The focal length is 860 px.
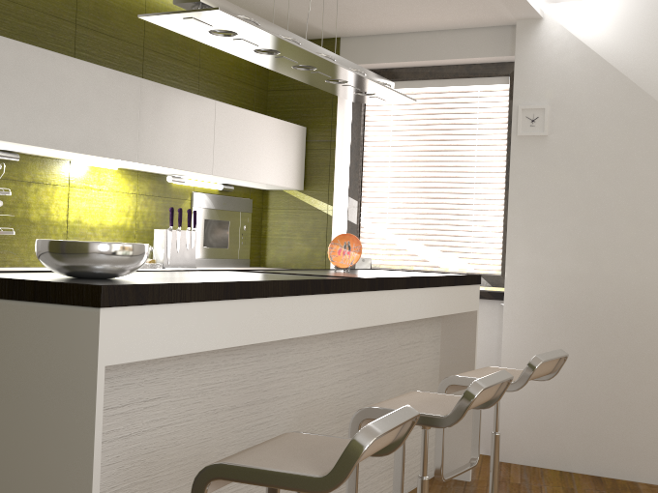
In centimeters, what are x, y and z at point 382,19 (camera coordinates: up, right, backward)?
(140, 33, -530)

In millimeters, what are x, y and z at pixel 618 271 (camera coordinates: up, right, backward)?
(-141, 1654, -4820)

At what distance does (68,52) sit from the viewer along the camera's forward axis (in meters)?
4.41

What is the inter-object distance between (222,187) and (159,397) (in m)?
3.09

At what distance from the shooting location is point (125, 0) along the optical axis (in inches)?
187

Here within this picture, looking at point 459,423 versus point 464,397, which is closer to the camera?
point 464,397

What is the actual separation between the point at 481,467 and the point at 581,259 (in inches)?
53.0

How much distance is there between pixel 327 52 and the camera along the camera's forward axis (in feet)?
11.9

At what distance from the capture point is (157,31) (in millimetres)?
5005

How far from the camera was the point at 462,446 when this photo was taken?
467cm

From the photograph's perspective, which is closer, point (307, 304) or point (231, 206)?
point (307, 304)

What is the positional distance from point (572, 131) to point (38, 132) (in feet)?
9.60

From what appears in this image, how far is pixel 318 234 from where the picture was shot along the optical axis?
5.86 metres

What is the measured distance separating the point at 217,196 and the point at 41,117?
6.00 feet

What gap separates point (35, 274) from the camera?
2.61m

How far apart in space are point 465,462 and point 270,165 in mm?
2209

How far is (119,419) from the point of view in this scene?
2.45 metres

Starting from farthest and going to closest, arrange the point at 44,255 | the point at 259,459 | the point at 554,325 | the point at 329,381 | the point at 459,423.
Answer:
the point at 554,325, the point at 459,423, the point at 329,381, the point at 44,255, the point at 259,459

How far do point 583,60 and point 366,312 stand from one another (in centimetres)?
245

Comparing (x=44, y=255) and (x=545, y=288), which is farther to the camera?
(x=545, y=288)

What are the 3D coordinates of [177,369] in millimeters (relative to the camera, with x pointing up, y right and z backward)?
(-381, -466, -2675)

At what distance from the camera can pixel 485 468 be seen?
4949 mm

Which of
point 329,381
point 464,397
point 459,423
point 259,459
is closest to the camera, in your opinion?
point 259,459
